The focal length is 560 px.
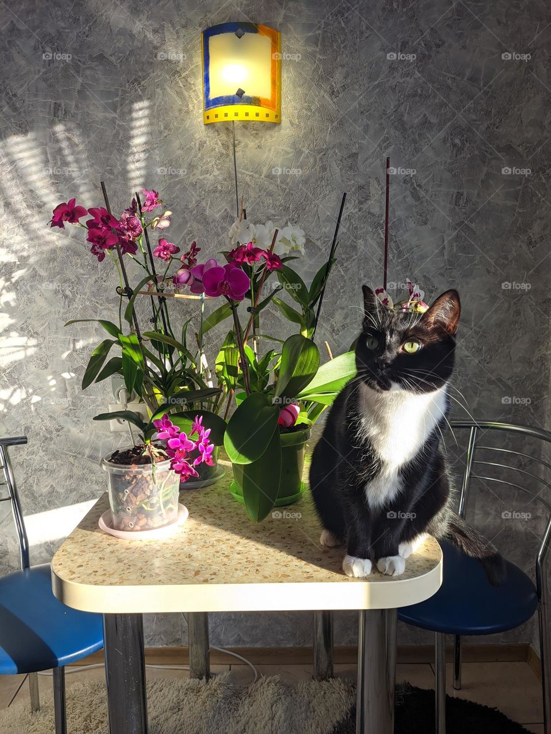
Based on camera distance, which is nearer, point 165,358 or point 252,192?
point 165,358

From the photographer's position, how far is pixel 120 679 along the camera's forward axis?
0.89m

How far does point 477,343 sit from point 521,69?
86 cm

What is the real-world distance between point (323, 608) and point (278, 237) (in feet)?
2.30

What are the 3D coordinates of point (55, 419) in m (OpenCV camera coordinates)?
(-0.75, 0.18, 1.90)

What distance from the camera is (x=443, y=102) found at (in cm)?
177

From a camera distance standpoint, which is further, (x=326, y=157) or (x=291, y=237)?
(x=326, y=157)

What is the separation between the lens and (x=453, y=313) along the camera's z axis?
781 millimetres

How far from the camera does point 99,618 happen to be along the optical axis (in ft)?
4.15

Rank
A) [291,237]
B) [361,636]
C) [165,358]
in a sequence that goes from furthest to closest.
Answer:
[165,358]
[291,237]
[361,636]

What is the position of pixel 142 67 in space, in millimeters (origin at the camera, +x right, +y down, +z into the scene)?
(-422, -947, 1770)

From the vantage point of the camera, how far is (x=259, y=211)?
72.1 inches

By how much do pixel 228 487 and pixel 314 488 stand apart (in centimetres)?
30

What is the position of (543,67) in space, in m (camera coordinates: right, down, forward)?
(0.83, -0.93, 1.74)

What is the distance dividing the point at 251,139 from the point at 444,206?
0.66 m

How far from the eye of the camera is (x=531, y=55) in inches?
68.4

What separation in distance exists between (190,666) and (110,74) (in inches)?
75.5

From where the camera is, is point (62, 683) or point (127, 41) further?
point (127, 41)

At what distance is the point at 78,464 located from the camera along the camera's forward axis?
1.92 meters

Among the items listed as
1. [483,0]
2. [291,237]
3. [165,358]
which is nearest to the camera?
[291,237]

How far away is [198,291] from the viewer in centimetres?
110

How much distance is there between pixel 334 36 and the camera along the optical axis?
1745 millimetres

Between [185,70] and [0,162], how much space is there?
0.66 metres
